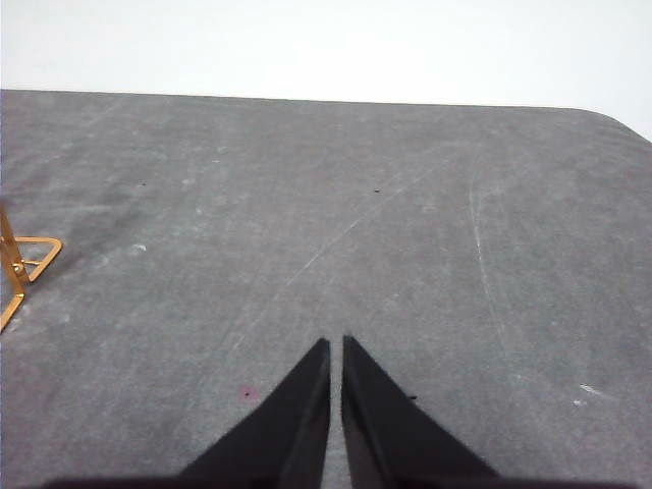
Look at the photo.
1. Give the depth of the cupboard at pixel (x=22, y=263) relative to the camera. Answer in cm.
approx. 30.5 cm
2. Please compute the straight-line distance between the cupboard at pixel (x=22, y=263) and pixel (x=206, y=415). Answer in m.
approx. 0.172 m
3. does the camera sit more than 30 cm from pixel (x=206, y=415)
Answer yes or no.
no
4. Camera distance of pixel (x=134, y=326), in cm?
approx. 28.8 cm
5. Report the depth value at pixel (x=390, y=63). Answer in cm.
approx. 66.3 cm
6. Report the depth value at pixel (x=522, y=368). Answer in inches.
approx. 10.8 in
